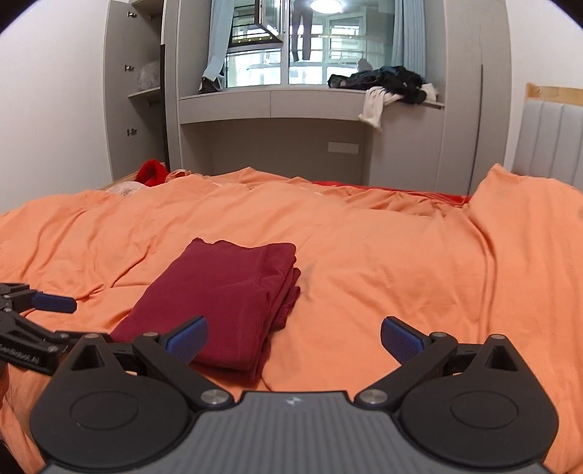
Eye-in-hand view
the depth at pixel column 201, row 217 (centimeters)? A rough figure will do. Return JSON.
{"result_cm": 63}
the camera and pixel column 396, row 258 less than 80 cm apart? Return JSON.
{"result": true}
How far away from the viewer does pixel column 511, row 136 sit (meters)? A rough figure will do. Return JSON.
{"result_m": 1.46}
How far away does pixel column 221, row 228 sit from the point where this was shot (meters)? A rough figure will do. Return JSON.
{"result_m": 0.58}
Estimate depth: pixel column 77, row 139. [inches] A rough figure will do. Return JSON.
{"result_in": 56}
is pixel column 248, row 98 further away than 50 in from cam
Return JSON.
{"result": true}
